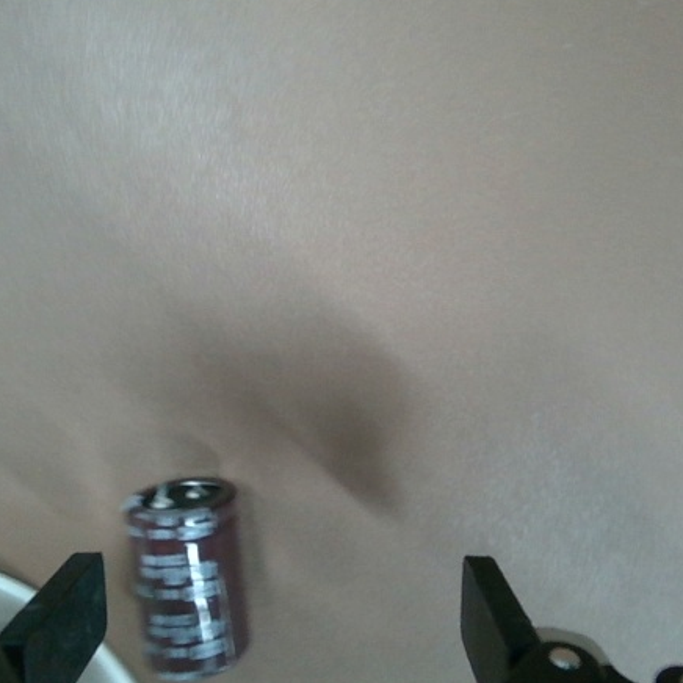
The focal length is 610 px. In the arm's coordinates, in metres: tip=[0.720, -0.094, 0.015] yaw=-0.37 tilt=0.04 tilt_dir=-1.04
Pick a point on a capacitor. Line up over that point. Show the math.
Capacitor: at (182, 520)
Where the gripper would land: (285, 559)
Offset right in the picture ~ -0.025 m
Offset up in the picture ~ 0.023 m
Picture right, in the arm's axes = (cos(yaw), sin(yaw)) = (cos(-0.37), sin(-0.37)) = (0.932, -0.362)
Picture up, in the arm's axes = (-sin(yaw), cos(yaw)) = (0.362, 0.932)
Move = offset right * picture right + offset up * picture up = -0.025 * (0.932, -0.362) + 0.023 * (0.362, 0.932) = (-0.015, 0.030) m
New position = tip + move = (0.720, -0.094) + (-0.015, 0.030) = (0.705, -0.064) m
Length of the move = sqrt((-0.015)**2 + 0.030**2) = 0.034 m
Lined up already (within 0.02 m)? 0.034 >= 0.02, so no
